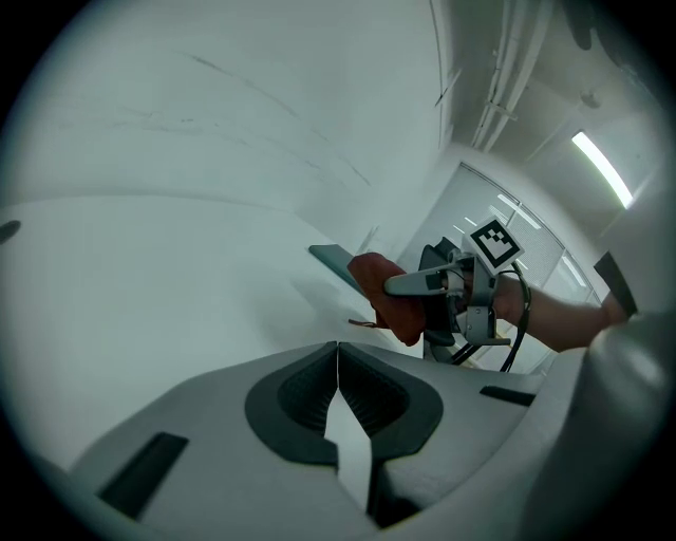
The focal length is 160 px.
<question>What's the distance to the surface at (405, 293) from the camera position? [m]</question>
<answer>0.209 meters.</answer>
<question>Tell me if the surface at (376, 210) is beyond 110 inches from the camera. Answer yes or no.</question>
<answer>No.</answer>
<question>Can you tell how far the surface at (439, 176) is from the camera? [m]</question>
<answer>2.027 meters.</answer>
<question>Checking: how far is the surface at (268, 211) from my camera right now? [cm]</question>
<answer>50.2 centimeters.</answer>
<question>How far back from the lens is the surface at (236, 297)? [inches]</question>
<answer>7.0 inches.</answer>
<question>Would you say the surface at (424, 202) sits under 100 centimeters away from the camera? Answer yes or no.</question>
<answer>No.</answer>
